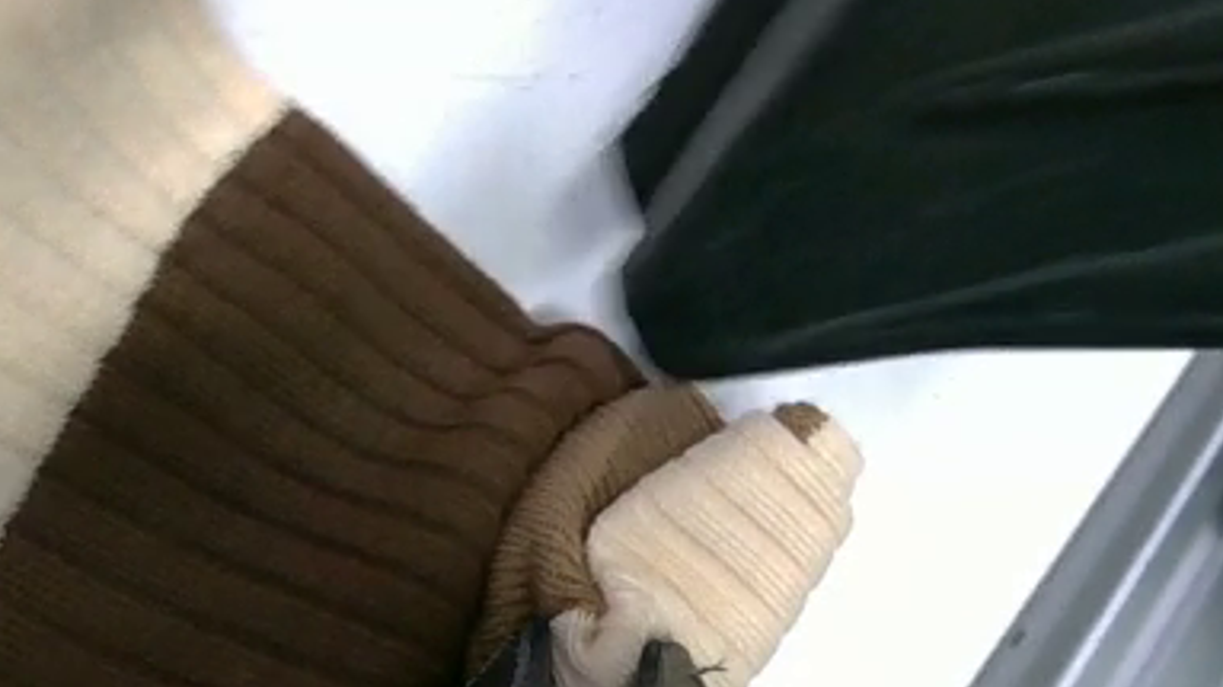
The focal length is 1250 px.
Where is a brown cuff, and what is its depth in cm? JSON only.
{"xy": [231, 586], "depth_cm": 13.1}
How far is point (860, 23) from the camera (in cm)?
9.7
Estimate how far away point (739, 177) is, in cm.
10.7
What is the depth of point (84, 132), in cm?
12.3
